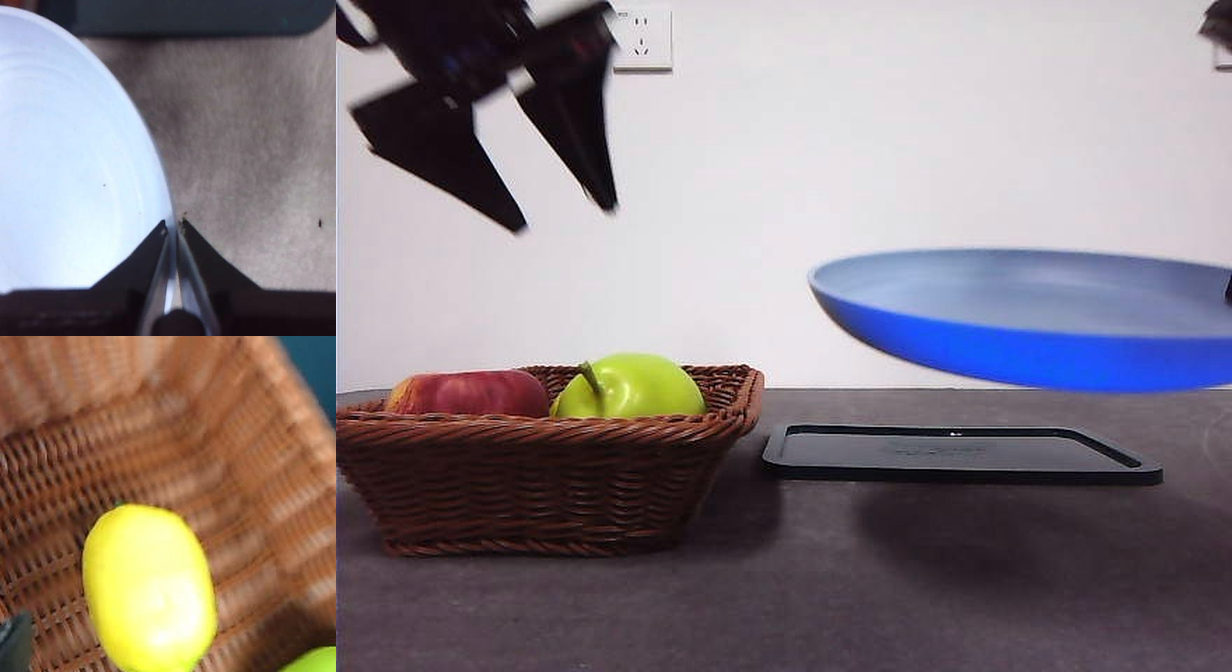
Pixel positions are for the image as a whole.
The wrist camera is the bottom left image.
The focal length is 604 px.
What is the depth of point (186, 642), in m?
0.24
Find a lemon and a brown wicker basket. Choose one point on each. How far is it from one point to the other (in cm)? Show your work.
Lemon: at (149, 595), depth ≈ 23.9 cm
Brown wicker basket: at (62, 388), depth ≈ 30.8 cm
Difference across the image ≈ 10.8 cm
Depth difference = 30.8 − 23.9 = 6.9 cm
Straight-line distance = √(difference across the image² + depth difference²) = √(10.8² + 6.9²) = 12.8 cm
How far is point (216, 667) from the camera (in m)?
0.28
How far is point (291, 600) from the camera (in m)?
0.30
